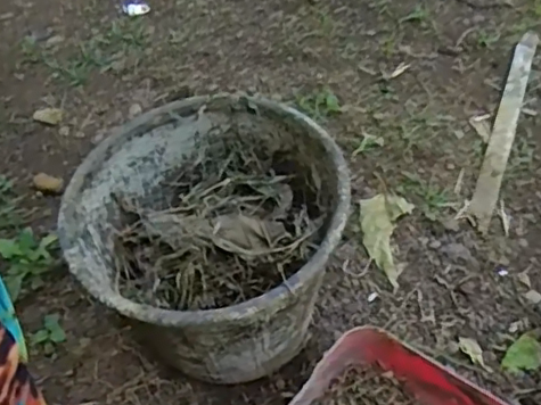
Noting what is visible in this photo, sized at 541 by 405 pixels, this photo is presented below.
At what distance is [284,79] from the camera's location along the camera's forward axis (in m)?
1.102

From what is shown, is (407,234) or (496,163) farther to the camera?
(496,163)

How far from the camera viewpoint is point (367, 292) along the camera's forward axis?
81.7cm

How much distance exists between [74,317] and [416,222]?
1.437 ft

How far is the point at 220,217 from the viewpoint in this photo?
2.246 feet

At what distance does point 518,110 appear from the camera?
40.97 inches

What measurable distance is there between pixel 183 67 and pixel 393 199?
0.443m

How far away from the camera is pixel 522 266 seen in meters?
0.838

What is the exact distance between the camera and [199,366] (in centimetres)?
69.8

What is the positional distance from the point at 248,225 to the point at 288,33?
2.014 feet

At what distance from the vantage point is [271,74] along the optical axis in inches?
43.96

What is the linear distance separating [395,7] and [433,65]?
0.213 metres

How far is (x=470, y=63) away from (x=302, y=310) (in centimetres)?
65.7

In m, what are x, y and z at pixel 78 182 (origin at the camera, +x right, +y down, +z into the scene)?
(-0.182, -0.019, 0.650)

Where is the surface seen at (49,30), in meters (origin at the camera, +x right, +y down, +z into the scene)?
(-0.385, -0.300, 1.192)

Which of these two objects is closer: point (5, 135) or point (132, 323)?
point (132, 323)

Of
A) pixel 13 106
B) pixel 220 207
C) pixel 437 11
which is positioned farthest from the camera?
pixel 437 11

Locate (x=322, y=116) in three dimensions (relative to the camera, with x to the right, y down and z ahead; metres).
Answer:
(0.077, -0.127, 1.020)

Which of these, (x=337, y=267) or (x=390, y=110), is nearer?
(x=337, y=267)

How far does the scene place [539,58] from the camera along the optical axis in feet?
3.736

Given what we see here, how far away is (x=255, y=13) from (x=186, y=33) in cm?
16.2

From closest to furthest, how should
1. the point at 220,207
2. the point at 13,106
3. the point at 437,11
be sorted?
the point at 220,207
the point at 13,106
the point at 437,11

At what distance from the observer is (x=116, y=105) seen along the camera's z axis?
1.100 meters
